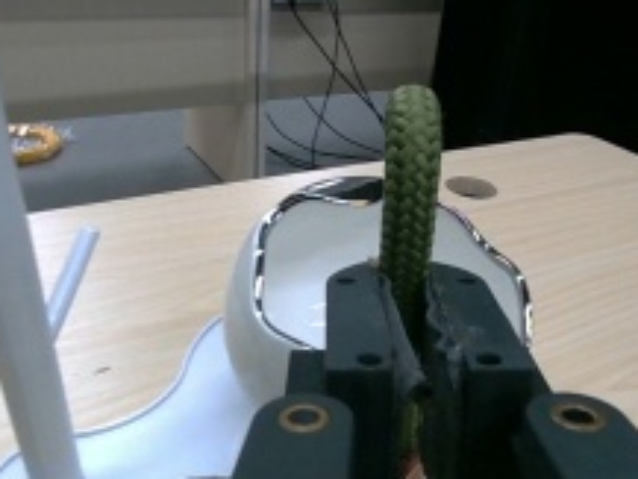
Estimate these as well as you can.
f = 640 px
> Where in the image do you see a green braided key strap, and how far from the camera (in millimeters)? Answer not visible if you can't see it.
(410, 189), 101 millimetres
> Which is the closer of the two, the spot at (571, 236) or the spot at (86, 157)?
The spot at (571, 236)
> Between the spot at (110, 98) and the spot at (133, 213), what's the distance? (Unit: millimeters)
1215 millimetres
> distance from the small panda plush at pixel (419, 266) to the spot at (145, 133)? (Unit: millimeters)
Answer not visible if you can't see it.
not visible
